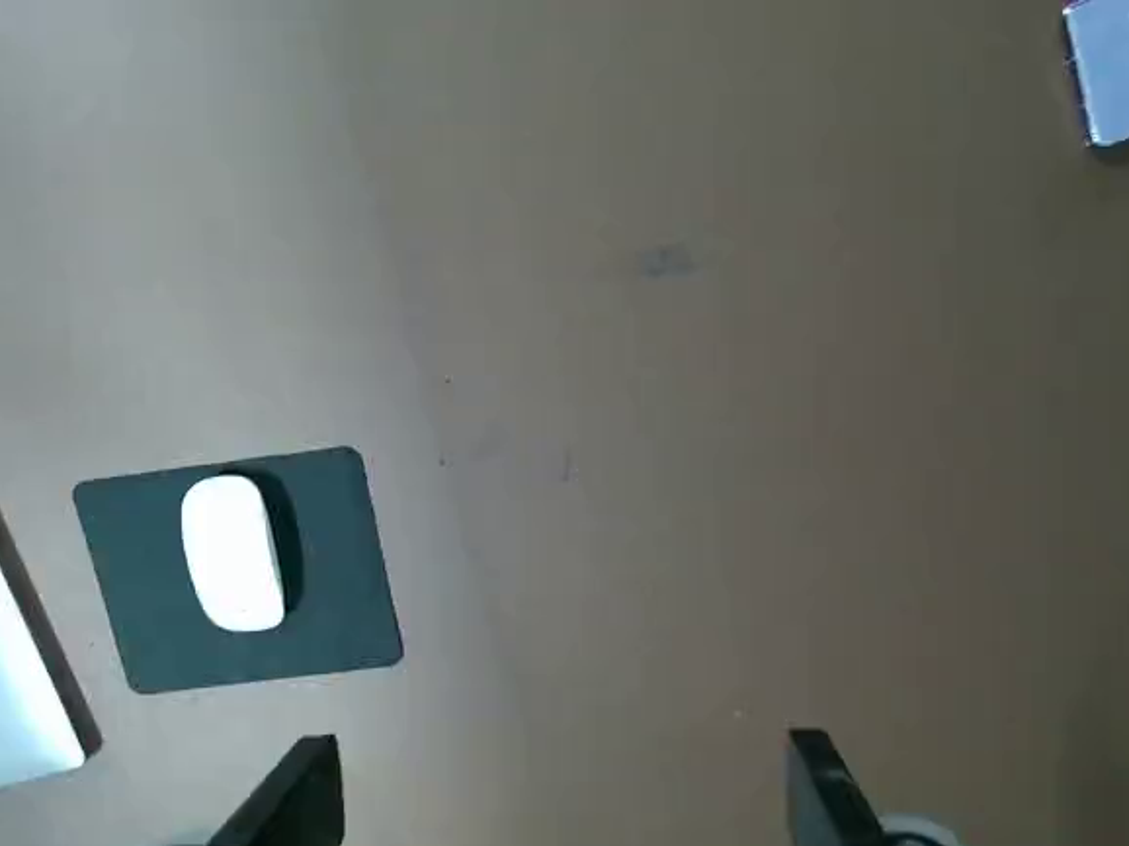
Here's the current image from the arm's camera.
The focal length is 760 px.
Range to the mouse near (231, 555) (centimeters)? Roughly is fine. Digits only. 52
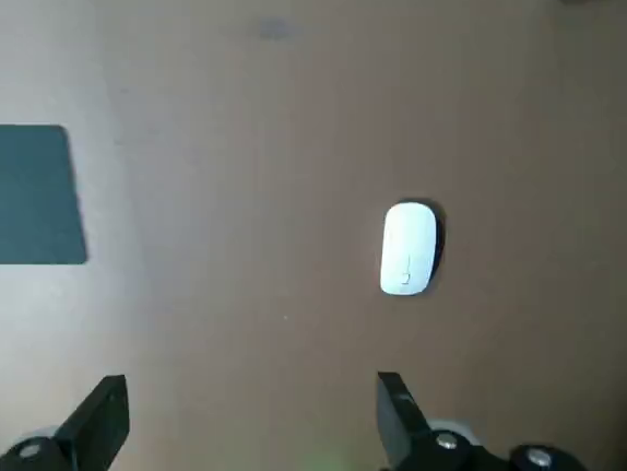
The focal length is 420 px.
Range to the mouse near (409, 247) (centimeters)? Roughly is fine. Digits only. 49
